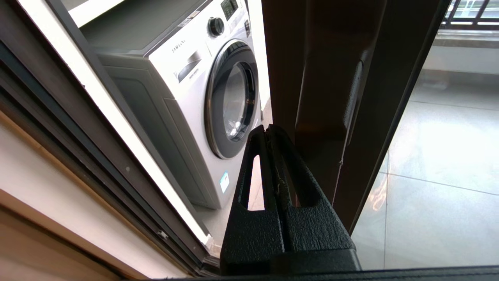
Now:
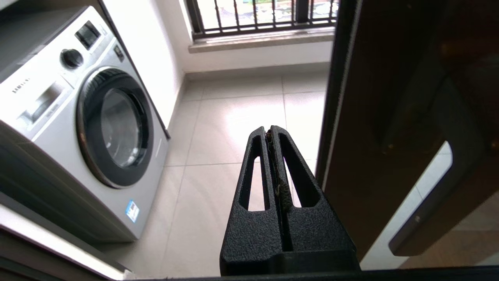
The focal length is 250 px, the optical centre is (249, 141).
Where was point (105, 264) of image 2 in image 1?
[196, 223]
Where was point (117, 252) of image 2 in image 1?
[203, 215]
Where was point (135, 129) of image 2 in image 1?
[242, 104]
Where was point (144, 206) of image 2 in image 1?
[233, 180]
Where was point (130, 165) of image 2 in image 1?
[233, 138]
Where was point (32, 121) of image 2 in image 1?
[179, 80]
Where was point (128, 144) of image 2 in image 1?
[231, 117]
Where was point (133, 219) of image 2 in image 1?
[223, 189]
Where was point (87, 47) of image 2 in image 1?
[227, 18]
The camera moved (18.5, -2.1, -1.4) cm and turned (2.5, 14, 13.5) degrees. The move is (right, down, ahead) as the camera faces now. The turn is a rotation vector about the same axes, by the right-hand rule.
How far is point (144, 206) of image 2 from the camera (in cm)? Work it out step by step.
Same point in image 1: (233, 180)
Lens distortion: small
With the camera's turn undone = (233, 180) rotated by (-2.5, -14, -13.5) degrees = (181, 203)
Shift in x = 181 − 144 = 37 px
Pixels from centre = 181 − 249 = -68 px
Depth = (focal length × move right − pixels from centre × move ahead) / shift = (250 × 18.5 − (-68) × (-1.4)) / 37 = (4625 − 95.2) / 37 = 4529.8 / 37 = 122.4 cm
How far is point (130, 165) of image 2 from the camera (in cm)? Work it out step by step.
Same point in image 1: (233, 138)
Lens distortion: small
With the camera's turn undone = (233, 138) rotated by (-2.5, -14, -13.5) degrees = (171, 160)
Shift in x = 171 − 130 = 41 px
Pixels from centre = 171 − 249 = -78 px
Depth = (focal length × move right − pixels from centre × move ahead) / shift = (250 × 18.5 − (-78) × (-1.4)) / 41 = (4625 − 109.2) / 41 = 4515.8 / 41 = 110.1 cm
